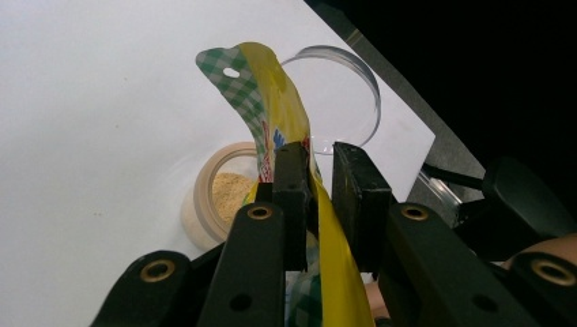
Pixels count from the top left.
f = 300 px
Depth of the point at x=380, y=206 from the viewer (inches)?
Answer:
I'd estimate 3.1 inches.
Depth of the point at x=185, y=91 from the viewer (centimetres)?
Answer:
Its depth is about 31.4 centimetres.
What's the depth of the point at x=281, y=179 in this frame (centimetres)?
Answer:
The depth is 8.6 centimetres.
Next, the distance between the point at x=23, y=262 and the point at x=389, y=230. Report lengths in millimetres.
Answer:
The distance is about 270 millimetres.
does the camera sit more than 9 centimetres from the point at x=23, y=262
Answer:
yes
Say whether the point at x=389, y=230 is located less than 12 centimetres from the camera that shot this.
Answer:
yes
